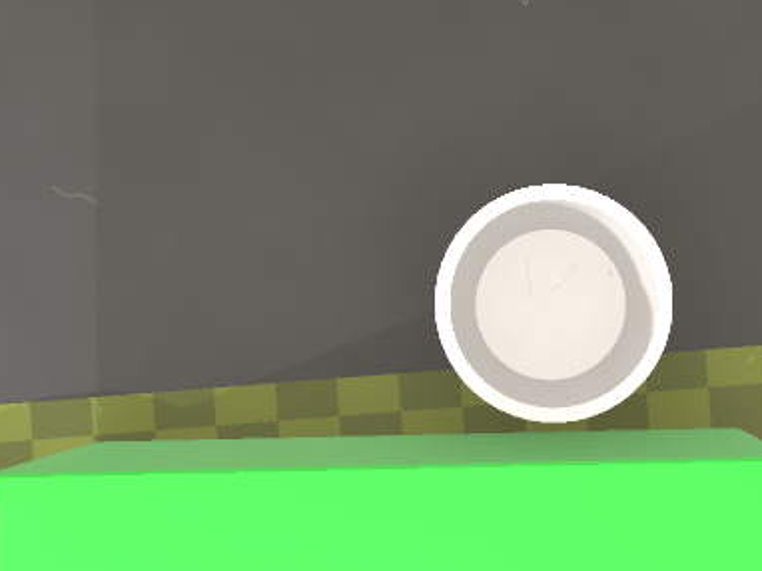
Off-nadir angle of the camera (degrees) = 6
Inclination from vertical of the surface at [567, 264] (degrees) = 90
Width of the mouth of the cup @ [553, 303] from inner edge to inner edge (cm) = 5.4
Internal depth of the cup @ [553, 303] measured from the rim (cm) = 4.3
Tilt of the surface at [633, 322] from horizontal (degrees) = 79
